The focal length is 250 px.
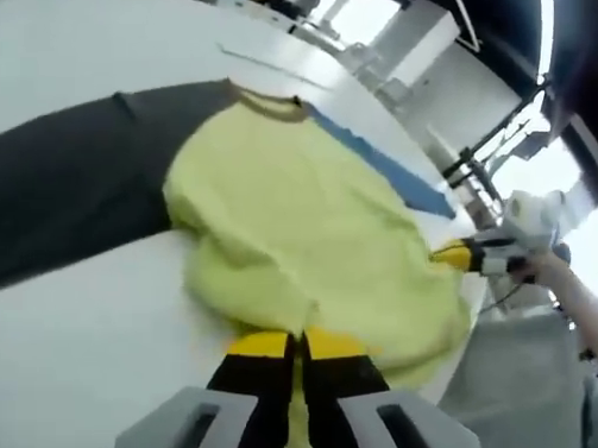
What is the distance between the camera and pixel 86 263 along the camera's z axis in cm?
9.4

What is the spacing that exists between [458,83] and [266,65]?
16.315ft

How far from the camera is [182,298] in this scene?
0.12 m

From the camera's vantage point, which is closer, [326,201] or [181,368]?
[181,368]

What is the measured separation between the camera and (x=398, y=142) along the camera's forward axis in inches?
24.70

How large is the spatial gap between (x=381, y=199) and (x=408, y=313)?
154mm

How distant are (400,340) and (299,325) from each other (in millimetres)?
97

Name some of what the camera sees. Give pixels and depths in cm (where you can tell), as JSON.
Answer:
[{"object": "white table", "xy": [57, 359]}, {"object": "dark grey sleeve", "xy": [35, 206]}, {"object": "yellow sweatshirt", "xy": [308, 229], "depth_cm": 20.0}]

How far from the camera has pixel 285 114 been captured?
1.010 ft

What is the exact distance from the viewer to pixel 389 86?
3279 mm

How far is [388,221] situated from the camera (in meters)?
0.28

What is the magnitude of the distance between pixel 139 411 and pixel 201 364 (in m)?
0.04

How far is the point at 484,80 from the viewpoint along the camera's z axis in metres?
3.14

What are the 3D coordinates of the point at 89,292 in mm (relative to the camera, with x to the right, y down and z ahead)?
(-101, 34, 88)

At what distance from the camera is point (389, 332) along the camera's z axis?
0.529 ft

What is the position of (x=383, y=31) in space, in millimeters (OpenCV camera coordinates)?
(1821, -4093, 3995)

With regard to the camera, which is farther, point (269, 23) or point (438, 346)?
point (269, 23)

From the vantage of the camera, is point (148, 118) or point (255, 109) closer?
point (148, 118)
